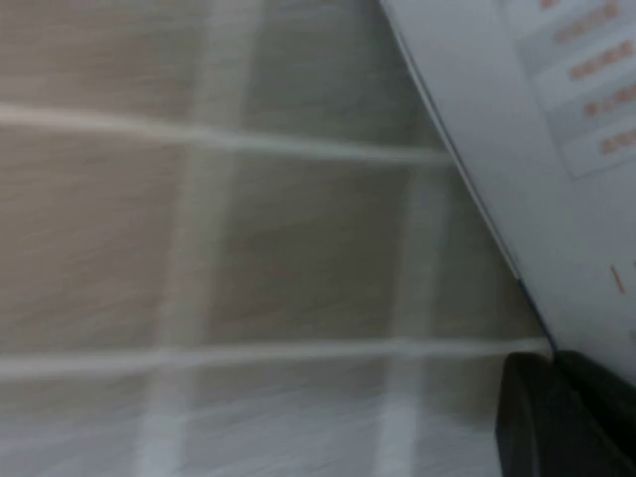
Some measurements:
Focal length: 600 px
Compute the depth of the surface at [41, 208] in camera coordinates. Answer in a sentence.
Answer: The surface at [41, 208] sits about 13.3 cm away.
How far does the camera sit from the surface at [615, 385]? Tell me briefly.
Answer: Depth: 9.6 cm.
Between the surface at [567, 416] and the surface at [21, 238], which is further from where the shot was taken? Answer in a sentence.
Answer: The surface at [21, 238] is more distant.
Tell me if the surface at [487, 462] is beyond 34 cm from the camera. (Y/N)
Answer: N
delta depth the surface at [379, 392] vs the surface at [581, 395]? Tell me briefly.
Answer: Around 6.0 cm deeper.
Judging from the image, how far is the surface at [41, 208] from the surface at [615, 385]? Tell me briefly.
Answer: About 11.8 cm, straight-line.
